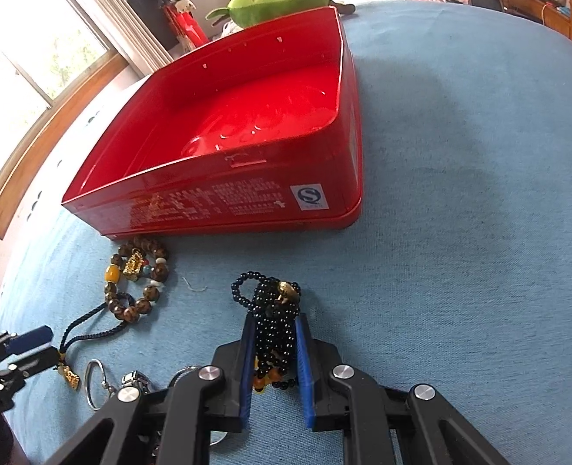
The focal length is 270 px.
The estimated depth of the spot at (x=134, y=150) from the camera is 27.2 cm.
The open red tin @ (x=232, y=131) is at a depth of 24.4 cm.
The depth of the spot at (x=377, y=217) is 14.7 cm.
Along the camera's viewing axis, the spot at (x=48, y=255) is 29.5 cm out.
